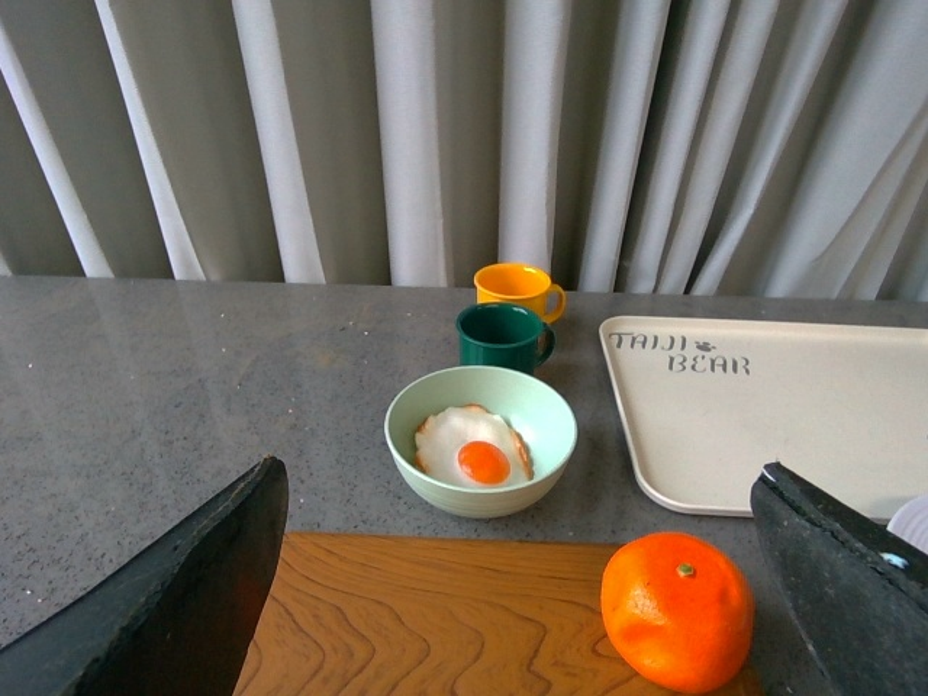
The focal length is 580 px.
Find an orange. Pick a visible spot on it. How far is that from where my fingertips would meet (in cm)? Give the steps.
Where the fingertips would meet: pixel (513, 477), depth ≈ 10.2 cm
Orange: pixel (677, 611), depth ≈ 26.2 cm
Forward = object depth - fingertip depth = 26.2 - 10.2 = 16.0 cm
Right of the fingertips ≈ 8.9 cm
Down from the fingertips ≈ 9.5 cm
Distance = sqrt(forward^2 + right^2 + down^2) = sqrt(16.0^2 + 8.9^2 + 9.5^2) = 20.6 cm
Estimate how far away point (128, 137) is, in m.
0.650
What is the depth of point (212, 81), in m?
0.595
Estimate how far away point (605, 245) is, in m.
0.642
